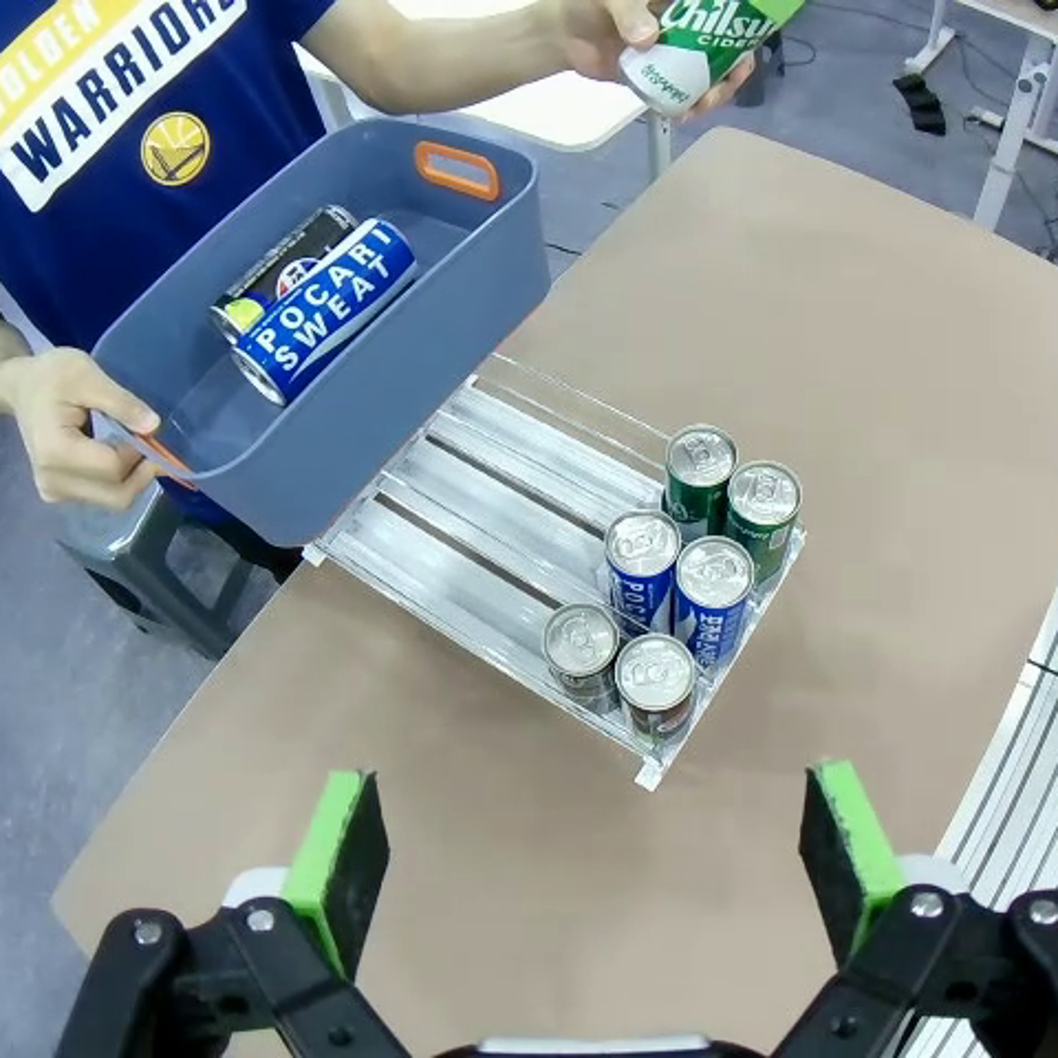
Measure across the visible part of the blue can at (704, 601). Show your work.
True size ≈ 4.6 cm
Opposite edges: (675, 601), (746, 601)
Apparent size = 746 - 675 = 71 px
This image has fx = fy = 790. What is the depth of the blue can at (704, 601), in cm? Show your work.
Depth = focal length × true size / apparent size = 790 × 4.6 / 71 = 51.2 cm
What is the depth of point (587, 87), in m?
1.02
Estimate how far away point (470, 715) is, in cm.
63.0
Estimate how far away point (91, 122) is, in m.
0.45
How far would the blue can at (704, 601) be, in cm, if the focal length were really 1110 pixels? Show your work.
Depth = focal length × true size / apparent size = 1110 × 4.6 / 71 = 71.9 cm
